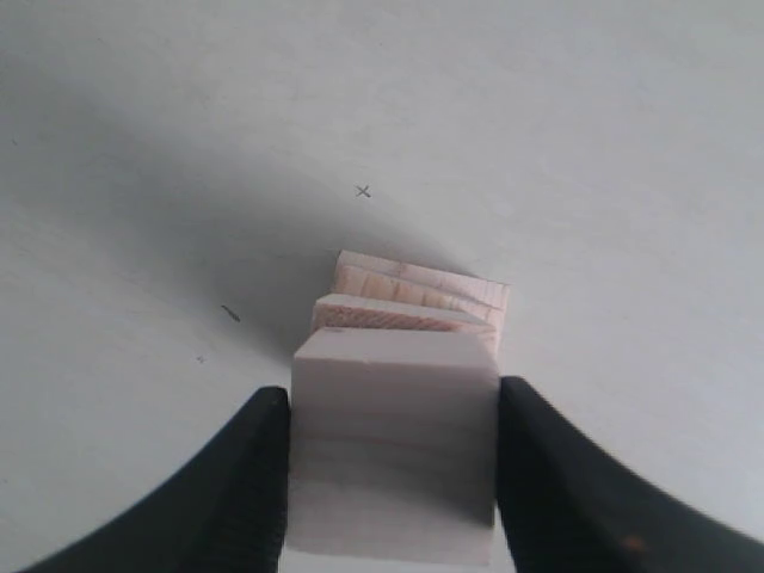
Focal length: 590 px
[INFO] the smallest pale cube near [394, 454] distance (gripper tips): 0.7 cm.
